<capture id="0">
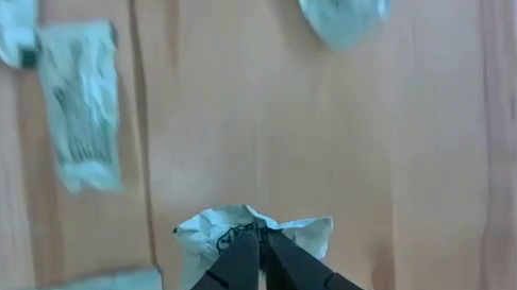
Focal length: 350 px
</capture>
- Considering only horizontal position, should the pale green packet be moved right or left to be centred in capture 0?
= right
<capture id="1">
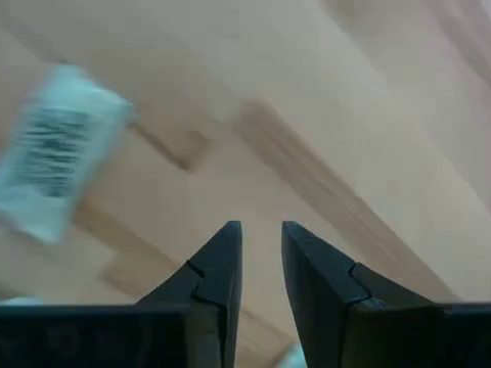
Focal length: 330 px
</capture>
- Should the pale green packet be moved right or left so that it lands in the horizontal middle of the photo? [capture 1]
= right
